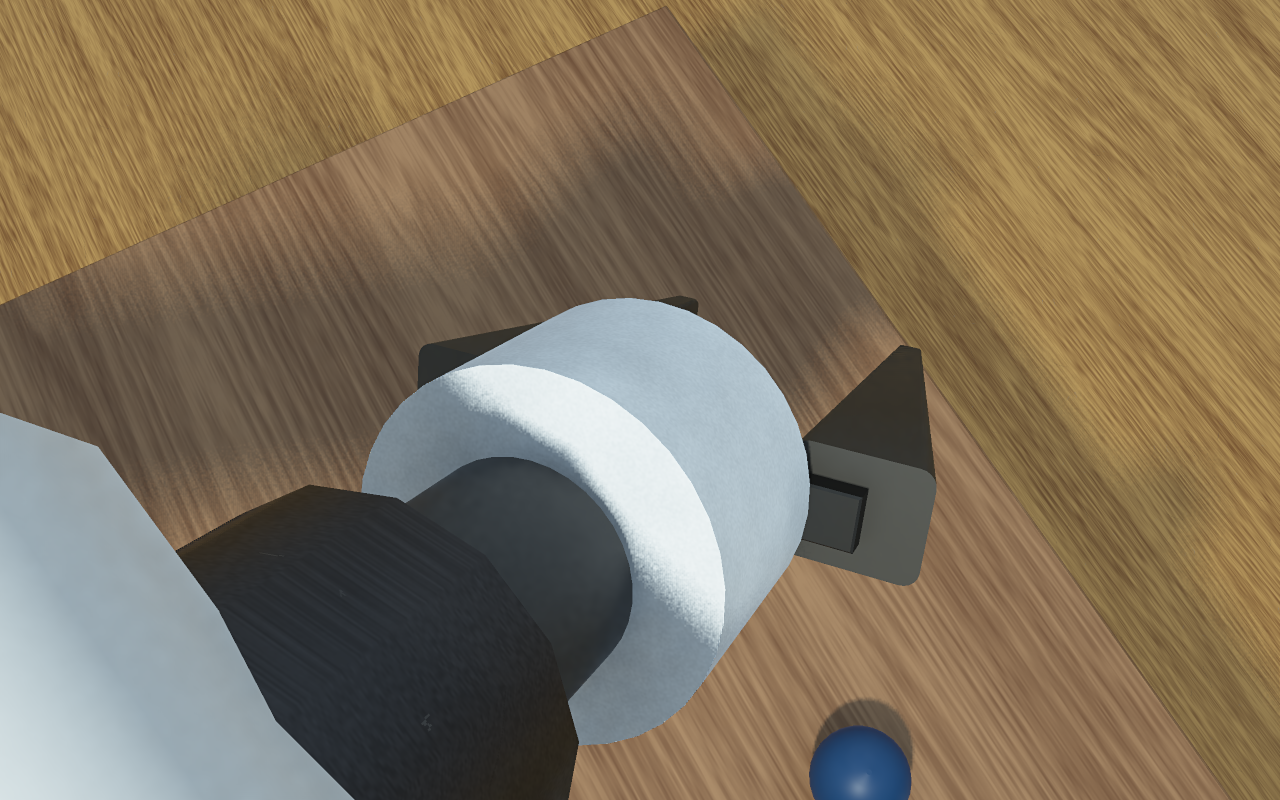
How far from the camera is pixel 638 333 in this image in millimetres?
238

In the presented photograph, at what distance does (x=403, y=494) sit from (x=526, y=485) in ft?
0.121

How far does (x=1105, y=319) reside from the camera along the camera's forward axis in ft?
4.945

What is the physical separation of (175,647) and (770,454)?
13.3cm

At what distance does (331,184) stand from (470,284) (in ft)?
0.297

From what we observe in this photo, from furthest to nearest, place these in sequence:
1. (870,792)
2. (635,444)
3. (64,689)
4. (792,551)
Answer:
(870,792), (792,551), (635,444), (64,689)

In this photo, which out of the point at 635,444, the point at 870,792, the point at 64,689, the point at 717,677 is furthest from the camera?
the point at 717,677

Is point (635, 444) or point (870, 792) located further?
point (870, 792)

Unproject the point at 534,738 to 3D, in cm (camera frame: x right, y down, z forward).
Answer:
(-1.4, 4.4, 16.3)

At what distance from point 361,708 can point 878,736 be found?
1.252ft

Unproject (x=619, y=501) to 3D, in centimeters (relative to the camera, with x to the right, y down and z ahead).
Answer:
(-0.4, 1.7, 21.6)

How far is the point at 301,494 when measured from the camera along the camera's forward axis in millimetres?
176

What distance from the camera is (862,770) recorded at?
0.477 m

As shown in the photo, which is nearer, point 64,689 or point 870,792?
point 64,689

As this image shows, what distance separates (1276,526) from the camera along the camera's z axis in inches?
55.49

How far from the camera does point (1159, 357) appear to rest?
1.489 meters

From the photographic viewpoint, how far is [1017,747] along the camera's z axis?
520 millimetres

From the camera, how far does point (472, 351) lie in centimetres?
28.9

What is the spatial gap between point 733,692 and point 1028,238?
3.801 ft

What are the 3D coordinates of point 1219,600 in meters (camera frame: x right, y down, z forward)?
(0.635, 0.220, 1.376)

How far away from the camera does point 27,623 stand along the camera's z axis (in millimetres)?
115

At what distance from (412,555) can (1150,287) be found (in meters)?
1.516
